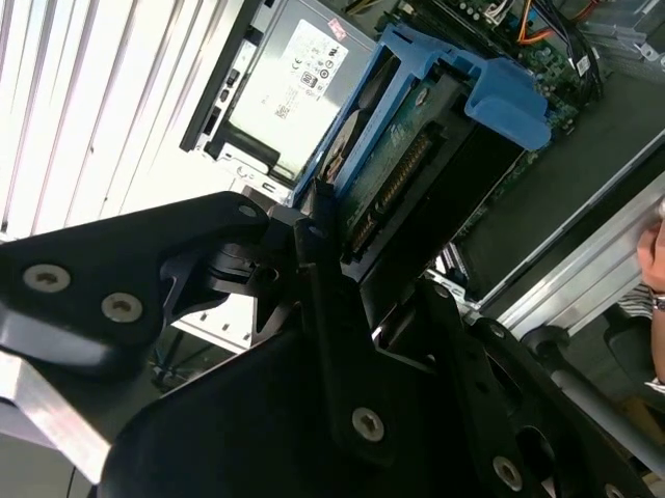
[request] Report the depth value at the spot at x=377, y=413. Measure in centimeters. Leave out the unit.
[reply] 6.7
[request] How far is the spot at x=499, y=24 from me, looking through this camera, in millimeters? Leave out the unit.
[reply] 413
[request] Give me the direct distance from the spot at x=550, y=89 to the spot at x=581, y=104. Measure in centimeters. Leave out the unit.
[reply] 4.1
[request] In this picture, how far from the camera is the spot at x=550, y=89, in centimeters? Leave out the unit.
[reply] 45.4
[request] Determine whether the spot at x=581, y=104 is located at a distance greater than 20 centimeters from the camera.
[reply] yes
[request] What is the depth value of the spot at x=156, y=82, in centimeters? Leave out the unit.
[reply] 48.9
